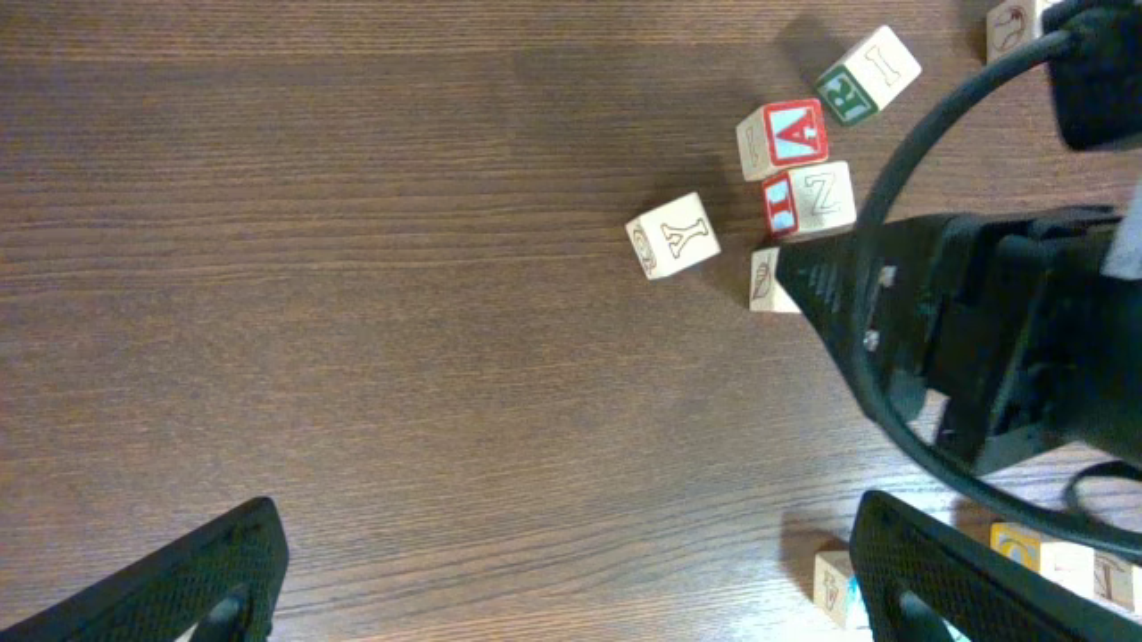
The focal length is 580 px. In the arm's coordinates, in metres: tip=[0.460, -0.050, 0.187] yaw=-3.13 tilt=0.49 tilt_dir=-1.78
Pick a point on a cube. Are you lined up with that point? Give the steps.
Cube: at (862, 82)
Going straight down, the gripper lands at: (525, 396)
Error right in the picture ≈ 0.160 m
Error up in the picture ≈ 0.155 m
Picture right, in the arm's axes = (cos(yaw), sin(yaw)) = (cos(-3.13), sin(-3.13)) = (-1.000, -0.012)
Picture up, in the arm's axes = (-sin(yaw), cos(yaw)) = (0.012, -1.000)
Move = error right × picture right + error up × picture up = 0.160 × (-1.000, -0.012) + 0.155 × (0.012, -1.000) = (-0.158, -0.157) m
New position = tip + move = (0.460, -0.050) + (-0.158, -0.157) = (0.302, -0.207) m
Distance to move = √((-0.158)² + (-0.157)²) = 0.223 m
Lined up (within 0.02 m)? 0.223 ≥ 0.02, so no
